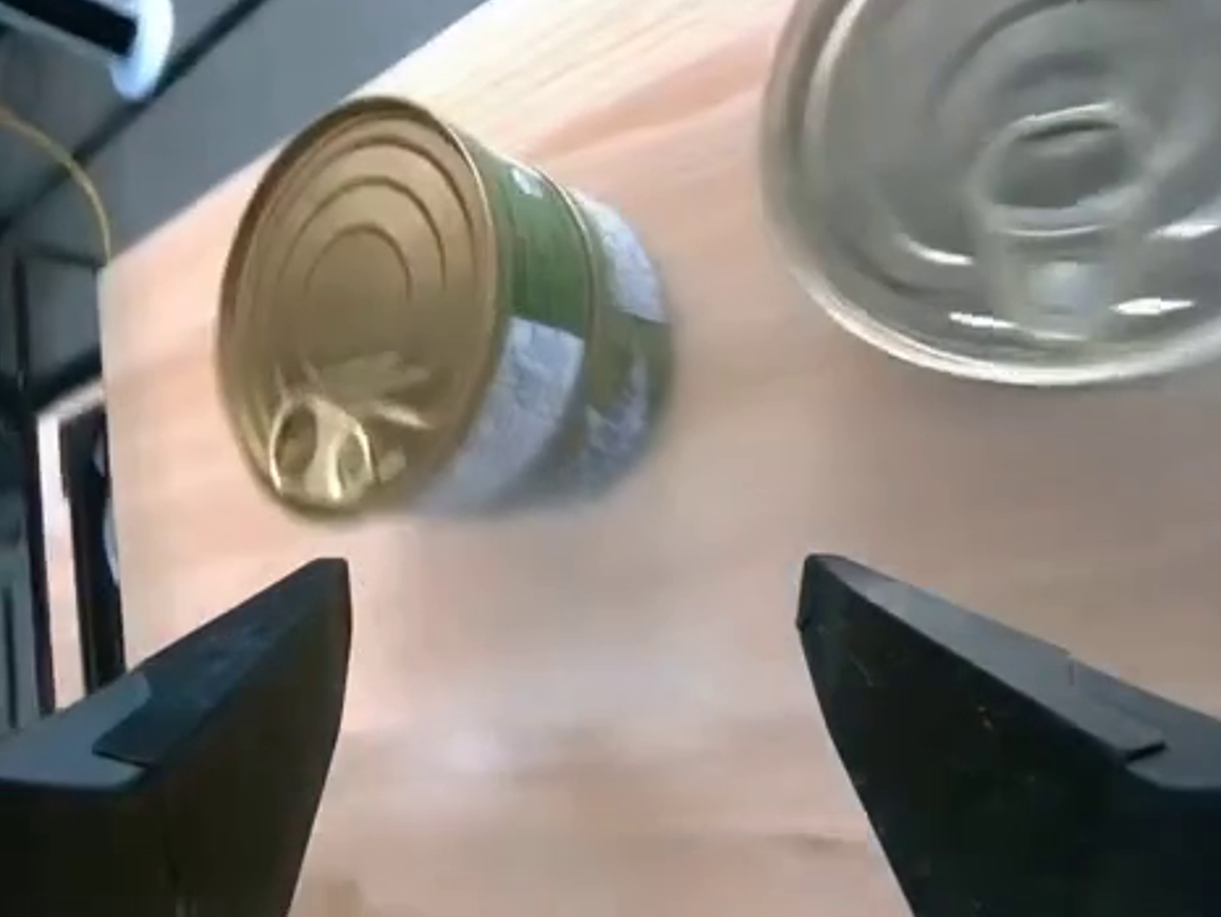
the gold tin at [412, 315] physical width:
10.1 centimetres
the gold tin at [412, 315] observed depth:
15.9 centimetres
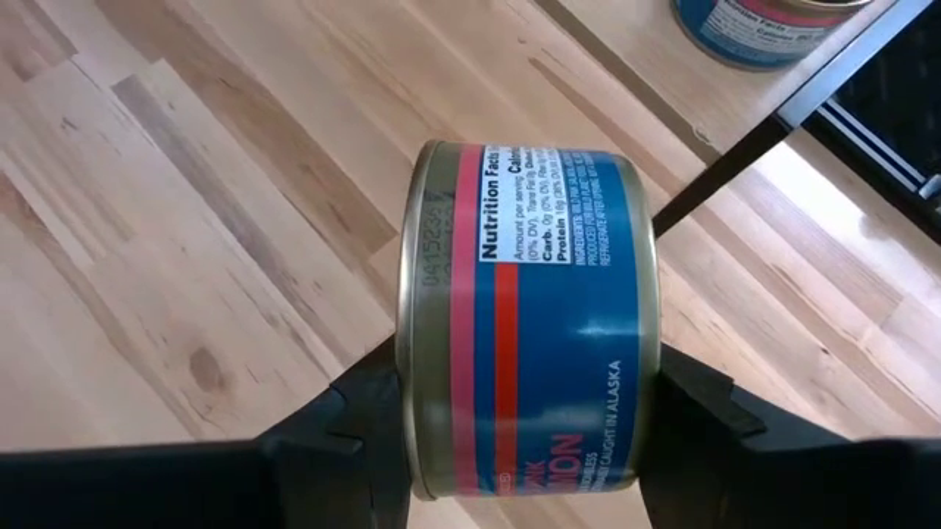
the blue-and-red labelled tin at [530, 316] physical width:
4.5 centimetres
the blue-and-red labelled tin at [530, 316] observed depth:
8.0 centimetres
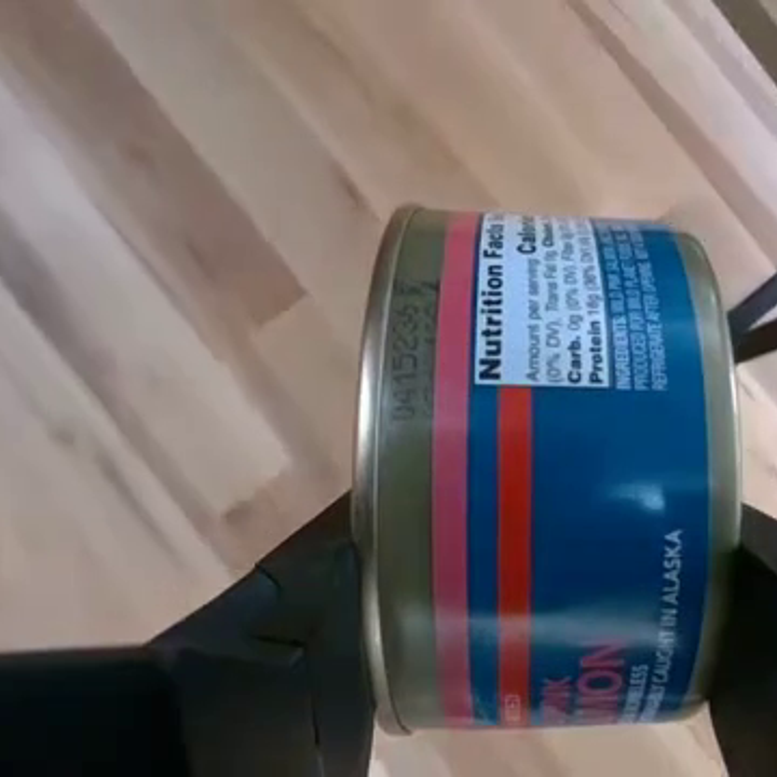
the blue-and-red labelled tin at [540, 467] observed depth:
8.0 centimetres
